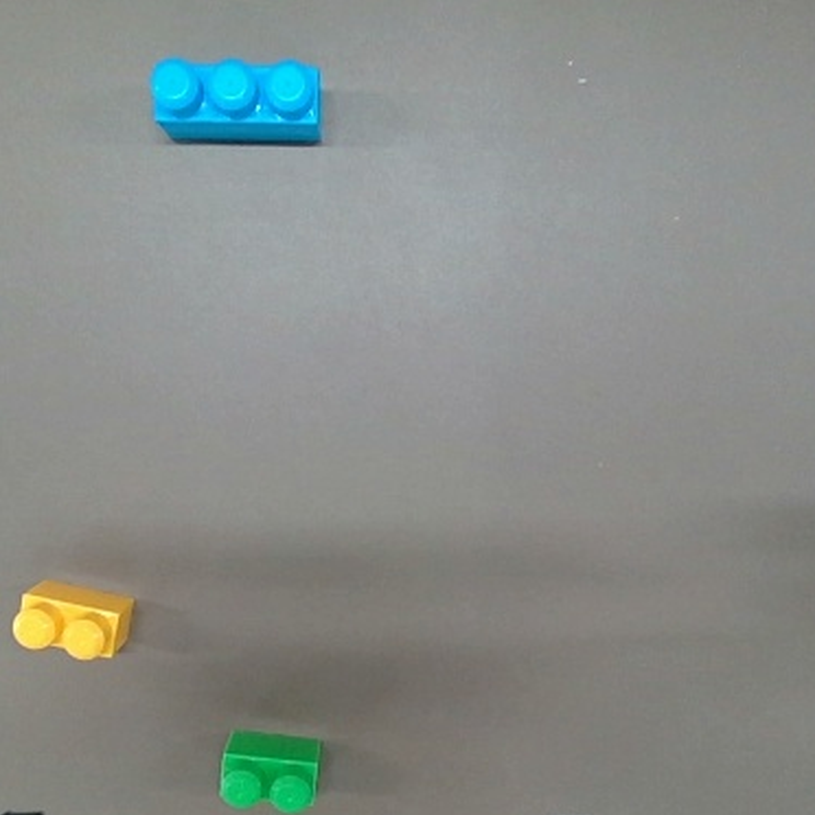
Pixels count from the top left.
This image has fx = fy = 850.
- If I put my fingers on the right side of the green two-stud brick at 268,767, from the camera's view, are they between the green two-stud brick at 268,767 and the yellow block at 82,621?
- no
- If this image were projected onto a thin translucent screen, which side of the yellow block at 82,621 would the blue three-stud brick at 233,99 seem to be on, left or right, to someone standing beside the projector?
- right
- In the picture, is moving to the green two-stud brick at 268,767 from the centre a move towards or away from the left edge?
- towards
